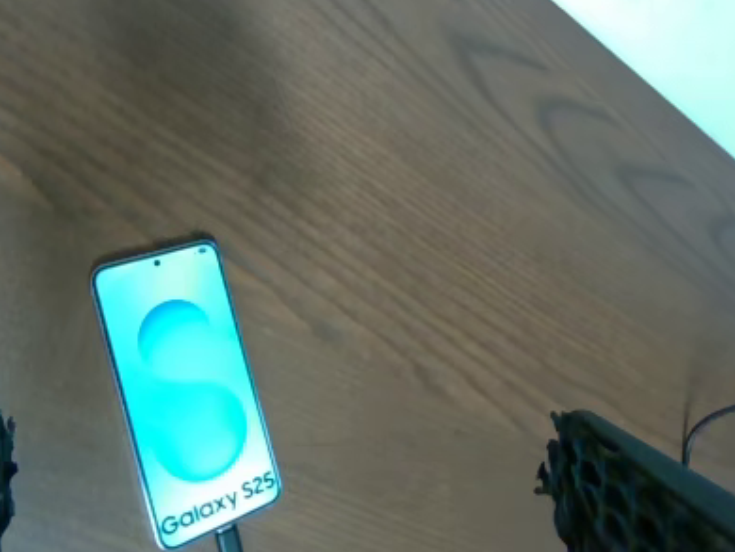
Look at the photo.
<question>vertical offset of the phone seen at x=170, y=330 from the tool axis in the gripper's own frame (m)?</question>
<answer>0.114 down</answer>
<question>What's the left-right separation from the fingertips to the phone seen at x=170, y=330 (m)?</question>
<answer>0.055 to the left</answer>
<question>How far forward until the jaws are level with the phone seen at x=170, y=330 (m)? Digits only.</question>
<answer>0.190</answer>
